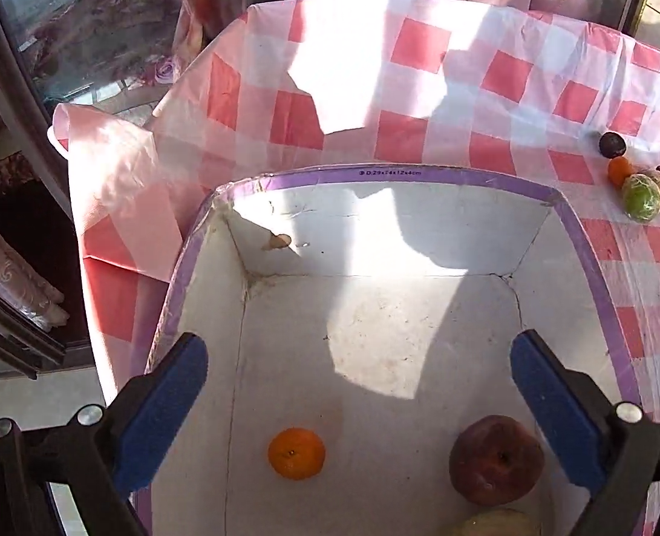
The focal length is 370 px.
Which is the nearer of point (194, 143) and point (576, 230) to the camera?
point (576, 230)

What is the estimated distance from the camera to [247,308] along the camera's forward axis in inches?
12.46

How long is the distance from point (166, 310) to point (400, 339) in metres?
0.183

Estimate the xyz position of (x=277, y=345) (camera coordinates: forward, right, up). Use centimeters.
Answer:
(30.0, -4.3, -6.3)

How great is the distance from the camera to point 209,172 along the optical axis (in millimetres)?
268

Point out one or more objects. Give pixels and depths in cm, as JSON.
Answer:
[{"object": "white box", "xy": [585, 254], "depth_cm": 19.4}]

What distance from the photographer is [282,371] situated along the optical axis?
0.289 m

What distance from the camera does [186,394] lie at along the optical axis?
0.314 feet

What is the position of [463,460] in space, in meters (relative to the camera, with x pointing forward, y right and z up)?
(0.208, 0.083, -0.127)

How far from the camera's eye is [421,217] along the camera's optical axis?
0.878 ft

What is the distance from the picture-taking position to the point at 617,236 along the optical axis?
328 millimetres

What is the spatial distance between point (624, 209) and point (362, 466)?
15.95 inches

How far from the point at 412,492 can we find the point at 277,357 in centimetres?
15.0

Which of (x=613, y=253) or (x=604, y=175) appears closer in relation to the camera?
(x=613, y=253)

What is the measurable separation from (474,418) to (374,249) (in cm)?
15.8

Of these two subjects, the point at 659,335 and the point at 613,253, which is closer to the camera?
the point at 659,335

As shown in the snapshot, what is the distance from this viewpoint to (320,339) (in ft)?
0.987

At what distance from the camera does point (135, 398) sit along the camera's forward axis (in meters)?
0.076
